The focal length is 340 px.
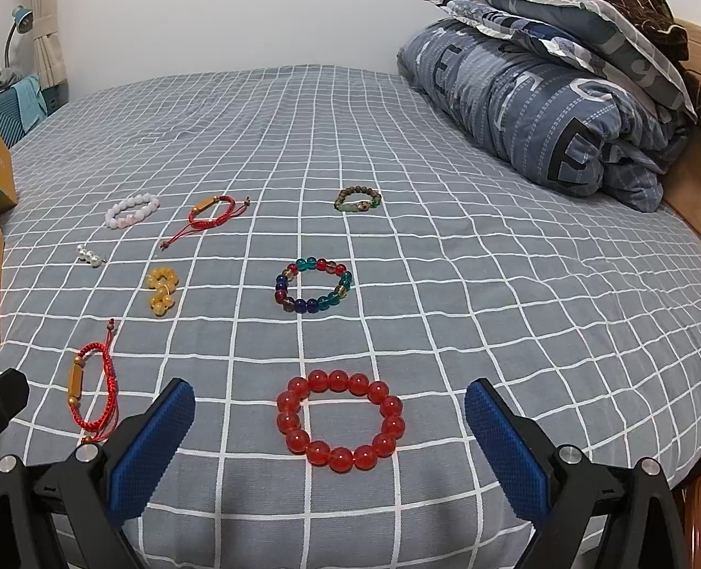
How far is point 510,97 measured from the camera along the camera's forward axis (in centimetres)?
50.0

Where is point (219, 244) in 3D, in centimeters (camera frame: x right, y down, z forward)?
(-12.6, -3.9, 30.3)

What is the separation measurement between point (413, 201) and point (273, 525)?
37.0 centimetres

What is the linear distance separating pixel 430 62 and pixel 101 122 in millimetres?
1007

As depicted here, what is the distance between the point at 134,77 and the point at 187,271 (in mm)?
1259

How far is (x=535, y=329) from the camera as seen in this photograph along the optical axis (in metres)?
0.256

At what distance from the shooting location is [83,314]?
0.219 meters

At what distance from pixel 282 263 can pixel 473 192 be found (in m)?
0.295

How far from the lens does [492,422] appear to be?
91 mm

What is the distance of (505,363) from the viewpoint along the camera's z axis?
230mm

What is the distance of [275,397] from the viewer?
0.195 metres

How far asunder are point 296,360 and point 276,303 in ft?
0.189

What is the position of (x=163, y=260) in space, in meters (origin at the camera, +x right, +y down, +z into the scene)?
(-0.176, -0.023, 0.281)

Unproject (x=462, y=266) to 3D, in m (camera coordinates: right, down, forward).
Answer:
(0.110, -0.018, 0.315)

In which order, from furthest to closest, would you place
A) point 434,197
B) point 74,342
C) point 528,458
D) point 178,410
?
point 434,197, point 74,342, point 178,410, point 528,458

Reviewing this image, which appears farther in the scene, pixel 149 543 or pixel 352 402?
pixel 352 402

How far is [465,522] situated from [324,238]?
0.271 metres

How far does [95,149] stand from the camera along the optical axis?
0.566m

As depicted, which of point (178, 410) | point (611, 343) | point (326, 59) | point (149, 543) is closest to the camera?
point (178, 410)

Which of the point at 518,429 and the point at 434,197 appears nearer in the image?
the point at 518,429

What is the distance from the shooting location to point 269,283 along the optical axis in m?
0.273

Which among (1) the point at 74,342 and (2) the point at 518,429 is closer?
(2) the point at 518,429

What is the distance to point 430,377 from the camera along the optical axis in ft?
0.715
